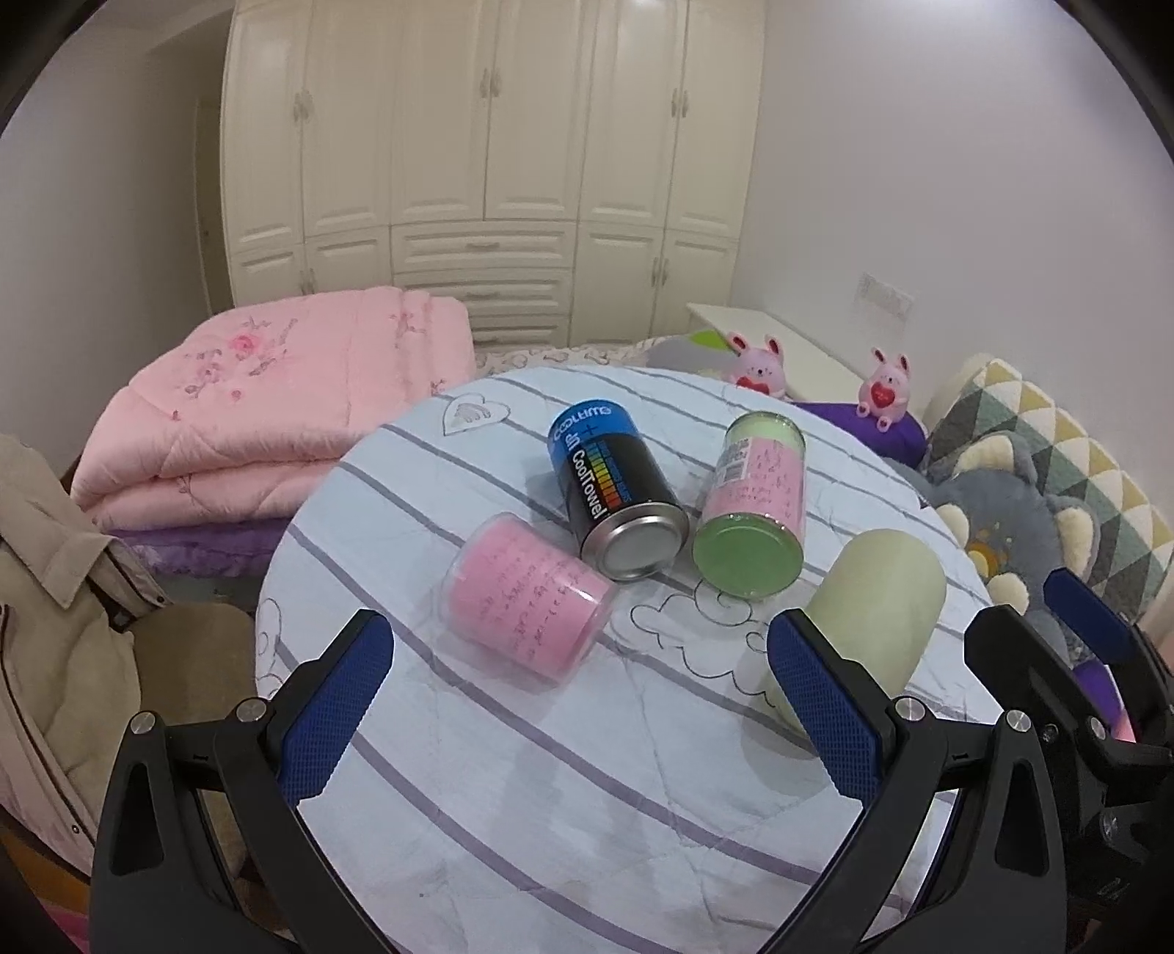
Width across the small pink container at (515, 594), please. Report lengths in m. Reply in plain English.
Somewhere near 0.070 meters.
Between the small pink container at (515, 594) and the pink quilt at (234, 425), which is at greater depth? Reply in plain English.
The pink quilt is the more distant one.
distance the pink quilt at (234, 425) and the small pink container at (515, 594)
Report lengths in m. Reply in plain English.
They're about 0.726 meters apart.
